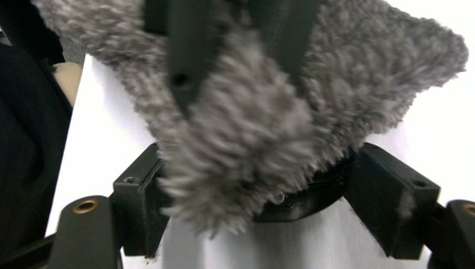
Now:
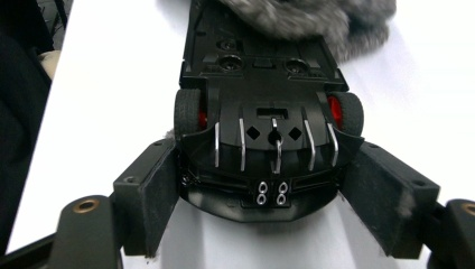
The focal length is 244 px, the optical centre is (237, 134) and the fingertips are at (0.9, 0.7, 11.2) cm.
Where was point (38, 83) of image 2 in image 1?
[51, 98]
